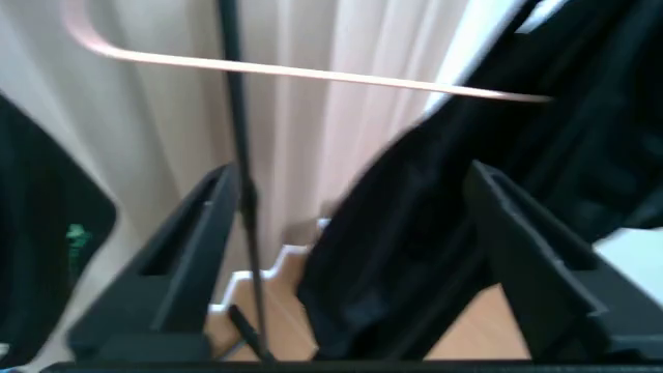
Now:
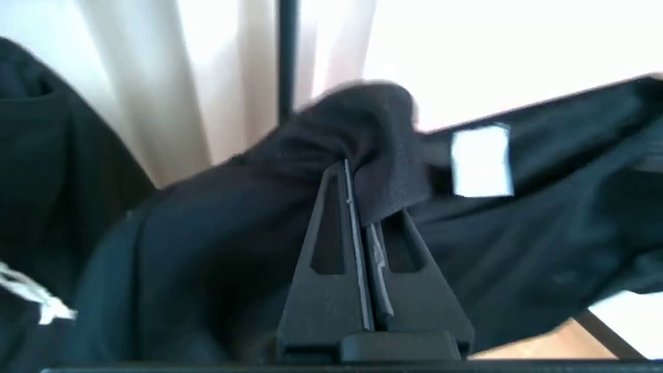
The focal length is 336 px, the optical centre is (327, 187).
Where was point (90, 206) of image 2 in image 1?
[17, 219]
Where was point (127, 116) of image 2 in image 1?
[70, 120]
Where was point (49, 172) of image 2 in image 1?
out of view
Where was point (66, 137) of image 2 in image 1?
out of view
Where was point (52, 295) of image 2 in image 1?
out of view
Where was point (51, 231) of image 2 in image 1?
out of view
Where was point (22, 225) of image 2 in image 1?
out of view
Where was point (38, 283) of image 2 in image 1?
out of view
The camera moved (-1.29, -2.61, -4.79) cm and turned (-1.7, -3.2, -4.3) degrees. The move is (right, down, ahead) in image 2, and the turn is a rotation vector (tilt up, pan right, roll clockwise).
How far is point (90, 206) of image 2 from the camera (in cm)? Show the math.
Same point in image 1: (17, 219)
Lens distortion: small
With the camera's turn undone = (17, 219) rotated by (1.7, 3.2, 4.3) degrees = (49, 186)
Parallax in x = 49 − 90 = -41 px
Pixels from centre = 49 − 327 = -278 px
Depth = (focal length × move right − pixels from centre × move ahead) ÷ parallax = (336 × (-1.29) − (-278) × (-4.79)) ÷ (-41) = (-433.44 − 1331.62) ÷ (-41) = -1765.06 ÷ (-41) = 43.1 cm
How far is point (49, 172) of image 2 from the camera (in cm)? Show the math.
Same point in image 1: out of view, so can't triangulate
Depth ≈ 36.6 cm
